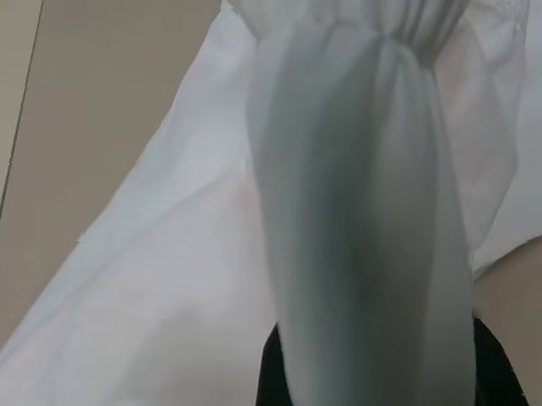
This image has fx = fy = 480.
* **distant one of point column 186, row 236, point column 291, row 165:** point column 186, row 236
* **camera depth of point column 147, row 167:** 21.9 cm
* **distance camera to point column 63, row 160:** 26.2 cm
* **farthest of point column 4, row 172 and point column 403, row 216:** point column 4, row 172
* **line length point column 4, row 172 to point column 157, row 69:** 10.3 cm
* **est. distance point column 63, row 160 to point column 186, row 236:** 11.3 cm
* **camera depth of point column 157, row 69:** 26.5 cm
